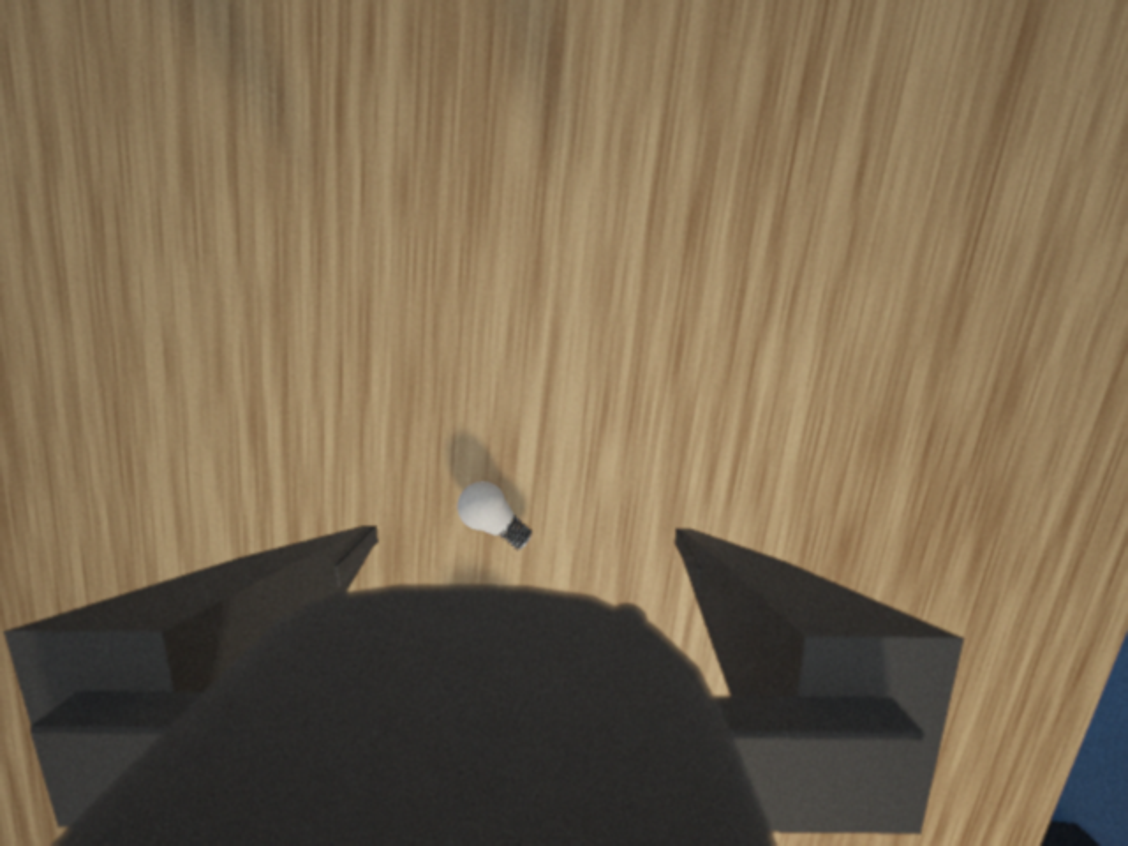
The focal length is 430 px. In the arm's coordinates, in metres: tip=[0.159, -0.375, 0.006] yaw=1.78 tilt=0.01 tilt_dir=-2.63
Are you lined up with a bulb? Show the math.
Bulb: at (492, 513)
Going straight down, the gripper lands at: (542, 455)
Offset right in the image ≈ -0.020 m
Offset up in the image ≈ -0.020 m
Image right, in the arm's axes = (cos(yaw), sin(yaw)) = (cos(1.78), sin(1.78)) = (-0.208, 0.978)
Image up, in the arm's axes = (-sin(yaw), cos(yaw)) = (-0.978, -0.208)
Move = offset right × image right + offset up × image up = -0.020 × (-0.208, 0.978) + (-0.020) × (-0.978, -0.208) = (0.024, -0.015) m
Target = tip + move = (0.159, -0.375) + (0.024, -0.015) = (0.183, -0.390) m
Distance to move = √(0.024² + (-0.015)²) = 0.028 m
Lined up (within 0.02 m)? 0.028 ≥ 0.02, so no
